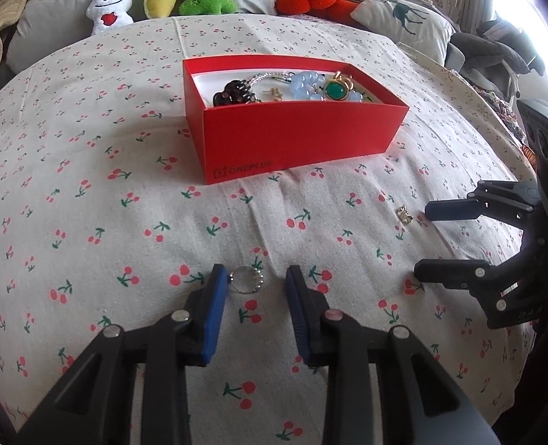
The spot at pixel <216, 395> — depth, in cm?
7.9

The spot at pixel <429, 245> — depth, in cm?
15.0

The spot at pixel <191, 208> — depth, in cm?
13.1

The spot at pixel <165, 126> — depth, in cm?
16.6

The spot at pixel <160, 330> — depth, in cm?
6.5

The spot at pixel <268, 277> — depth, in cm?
11.9

